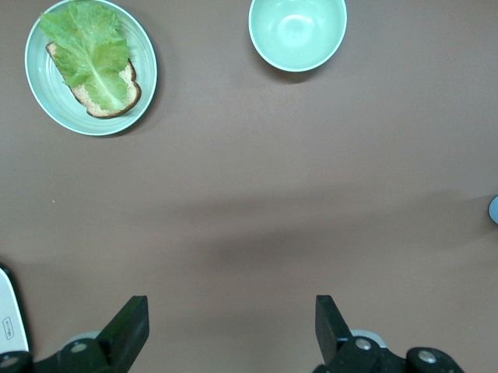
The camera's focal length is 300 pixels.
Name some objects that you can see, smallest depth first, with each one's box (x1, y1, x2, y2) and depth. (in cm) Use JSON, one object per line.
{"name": "green lettuce leaf", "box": [40, 0, 130, 110], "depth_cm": 43.4}
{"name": "light green bowl", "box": [249, 0, 347, 71], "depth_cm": 45.2}
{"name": "bread slice", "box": [46, 43, 142, 119], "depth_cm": 45.9}
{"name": "light green plate", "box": [25, 0, 157, 136], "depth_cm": 46.9}

